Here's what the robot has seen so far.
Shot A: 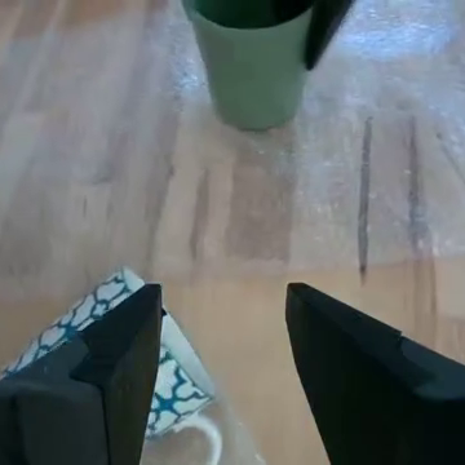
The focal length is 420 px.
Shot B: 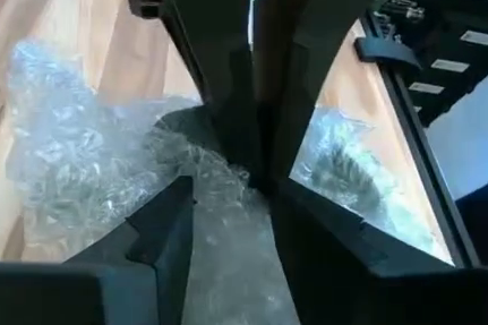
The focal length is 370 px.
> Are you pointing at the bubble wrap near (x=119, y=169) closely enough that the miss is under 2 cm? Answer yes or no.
no
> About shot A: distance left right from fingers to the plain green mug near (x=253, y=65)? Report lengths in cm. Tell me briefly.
Estimate: 4 cm right.
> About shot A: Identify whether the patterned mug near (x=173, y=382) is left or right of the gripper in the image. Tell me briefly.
Left.
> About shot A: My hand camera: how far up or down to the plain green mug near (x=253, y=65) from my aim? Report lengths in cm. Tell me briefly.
Offset is 7 cm up.
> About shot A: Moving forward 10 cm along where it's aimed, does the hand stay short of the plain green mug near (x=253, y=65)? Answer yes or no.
yes
